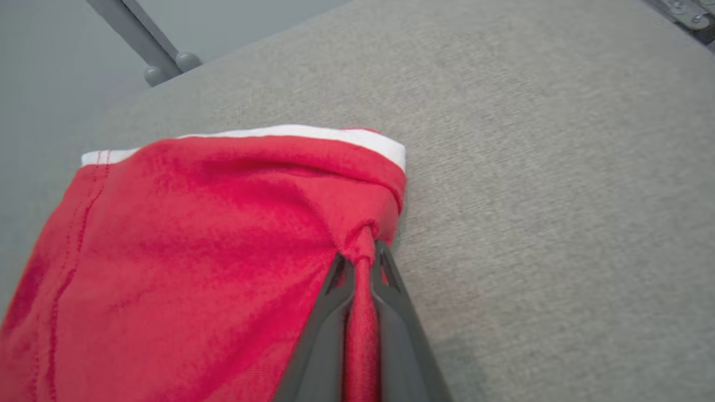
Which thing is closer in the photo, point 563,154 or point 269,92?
point 563,154

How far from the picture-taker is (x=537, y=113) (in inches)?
5.50

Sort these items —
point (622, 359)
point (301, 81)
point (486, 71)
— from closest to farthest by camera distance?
point (622, 359) → point (486, 71) → point (301, 81)

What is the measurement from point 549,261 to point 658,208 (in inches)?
1.87

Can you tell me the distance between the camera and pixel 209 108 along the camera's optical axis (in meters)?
0.218

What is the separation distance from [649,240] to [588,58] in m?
0.103

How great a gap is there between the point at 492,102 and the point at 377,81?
70mm

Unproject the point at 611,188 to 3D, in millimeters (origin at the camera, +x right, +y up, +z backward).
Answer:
(103, 5, -113)

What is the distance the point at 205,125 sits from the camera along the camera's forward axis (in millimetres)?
204

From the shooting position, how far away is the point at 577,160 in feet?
0.402

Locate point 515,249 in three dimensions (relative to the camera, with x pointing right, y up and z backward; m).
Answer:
(0.062, -0.019, -0.111)

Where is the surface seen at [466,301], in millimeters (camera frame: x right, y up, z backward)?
(41, -38, -105)

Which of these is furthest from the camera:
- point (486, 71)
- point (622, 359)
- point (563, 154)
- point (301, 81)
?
point (301, 81)

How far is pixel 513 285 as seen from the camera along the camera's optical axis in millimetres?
104

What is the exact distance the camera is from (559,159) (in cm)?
12.5

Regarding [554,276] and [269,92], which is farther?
[269,92]

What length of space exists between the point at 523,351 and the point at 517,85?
0.129 m

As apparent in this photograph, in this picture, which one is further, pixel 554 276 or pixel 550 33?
pixel 550 33

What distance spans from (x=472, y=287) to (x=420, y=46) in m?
0.157

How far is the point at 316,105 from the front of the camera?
7.29 inches

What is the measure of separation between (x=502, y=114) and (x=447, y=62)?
0.174 feet

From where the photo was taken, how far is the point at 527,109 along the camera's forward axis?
0.143 m

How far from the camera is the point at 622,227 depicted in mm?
104
